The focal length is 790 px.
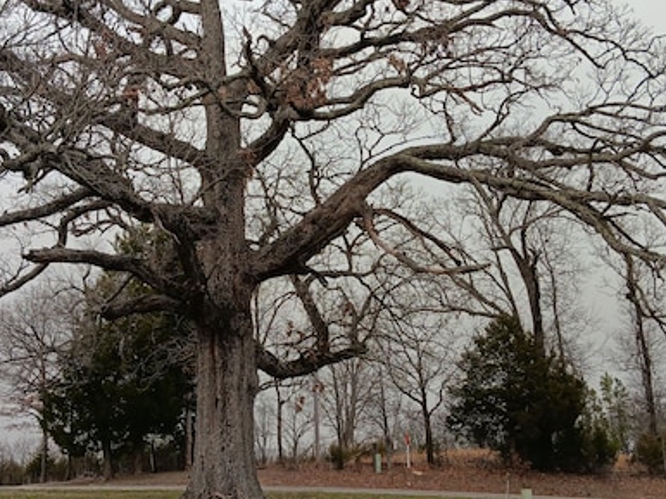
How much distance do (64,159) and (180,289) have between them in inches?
151

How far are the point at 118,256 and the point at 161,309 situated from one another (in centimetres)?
159

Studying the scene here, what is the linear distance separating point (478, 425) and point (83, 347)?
18.7 m

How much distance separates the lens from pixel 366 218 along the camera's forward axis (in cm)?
1256

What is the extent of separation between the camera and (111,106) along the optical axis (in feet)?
33.3

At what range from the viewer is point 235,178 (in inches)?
551

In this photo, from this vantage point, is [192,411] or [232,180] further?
[192,411]

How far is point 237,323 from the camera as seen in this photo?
44.1 feet

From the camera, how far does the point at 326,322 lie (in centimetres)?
1580

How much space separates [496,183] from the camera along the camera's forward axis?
12.1 meters

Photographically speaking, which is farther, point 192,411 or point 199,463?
point 192,411

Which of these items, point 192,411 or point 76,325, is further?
point 192,411

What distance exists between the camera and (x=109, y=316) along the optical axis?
13639mm

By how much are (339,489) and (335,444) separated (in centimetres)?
1088

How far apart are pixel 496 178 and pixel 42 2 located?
7689 mm

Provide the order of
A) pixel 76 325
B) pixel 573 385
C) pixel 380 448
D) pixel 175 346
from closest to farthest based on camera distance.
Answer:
pixel 76 325
pixel 175 346
pixel 573 385
pixel 380 448

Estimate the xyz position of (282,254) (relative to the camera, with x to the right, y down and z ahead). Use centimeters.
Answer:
(-88, 9, 1356)

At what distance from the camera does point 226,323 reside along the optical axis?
13.4 m

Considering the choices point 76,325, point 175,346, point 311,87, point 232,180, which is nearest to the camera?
point 311,87

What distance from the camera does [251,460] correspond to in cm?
1345

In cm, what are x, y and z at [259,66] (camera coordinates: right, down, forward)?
(-111, -277, 1187)

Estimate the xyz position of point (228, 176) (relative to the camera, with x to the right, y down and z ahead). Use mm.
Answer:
(-1833, -1270, 13740)

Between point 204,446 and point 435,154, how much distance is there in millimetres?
6256
